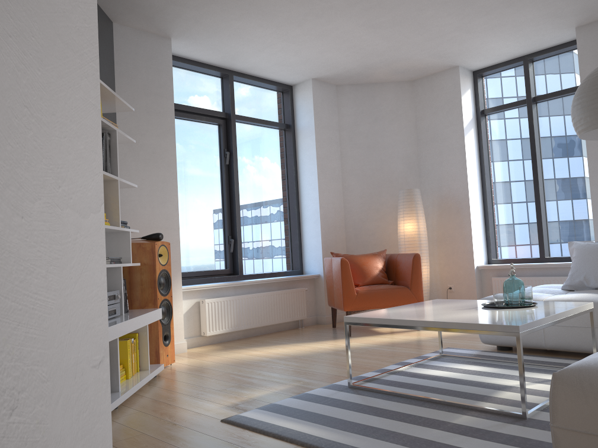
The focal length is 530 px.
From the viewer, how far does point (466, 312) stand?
10.2ft

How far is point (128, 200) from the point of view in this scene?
4638 mm

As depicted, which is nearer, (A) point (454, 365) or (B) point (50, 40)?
(B) point (50, 40)

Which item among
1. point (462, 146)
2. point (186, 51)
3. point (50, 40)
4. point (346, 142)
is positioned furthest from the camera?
point (346, 142)

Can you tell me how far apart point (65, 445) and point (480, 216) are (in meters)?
6.48

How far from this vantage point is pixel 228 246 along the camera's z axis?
19.3 feet

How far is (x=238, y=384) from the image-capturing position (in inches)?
138

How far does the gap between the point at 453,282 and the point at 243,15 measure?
387 cm

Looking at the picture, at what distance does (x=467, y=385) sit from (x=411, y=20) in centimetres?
344

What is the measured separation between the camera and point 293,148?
21.7 feet

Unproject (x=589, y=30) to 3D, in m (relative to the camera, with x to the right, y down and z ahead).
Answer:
(2.92, -1.95, 5.28)

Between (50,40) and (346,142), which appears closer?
(50,40)

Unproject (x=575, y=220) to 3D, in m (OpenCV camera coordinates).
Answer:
(3.06, -0.04, 5.80)

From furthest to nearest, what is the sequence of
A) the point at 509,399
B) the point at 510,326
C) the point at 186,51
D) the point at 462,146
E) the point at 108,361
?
the point at 462,146, the point at 186,51, the point at 509,399, the point at 510,326, the point at 108,361

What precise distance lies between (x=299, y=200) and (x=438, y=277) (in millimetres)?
1974

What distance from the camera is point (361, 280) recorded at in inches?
219

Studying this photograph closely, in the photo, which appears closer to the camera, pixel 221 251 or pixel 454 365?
pixel 454 365

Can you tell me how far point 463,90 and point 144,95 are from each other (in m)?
3.73

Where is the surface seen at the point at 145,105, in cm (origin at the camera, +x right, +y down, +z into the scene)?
(-141, -109, 483)

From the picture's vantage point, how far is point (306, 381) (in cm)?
349

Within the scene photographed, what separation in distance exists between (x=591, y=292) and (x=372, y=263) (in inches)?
87.3

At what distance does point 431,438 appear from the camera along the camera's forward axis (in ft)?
7.45

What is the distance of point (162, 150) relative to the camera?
193 inches
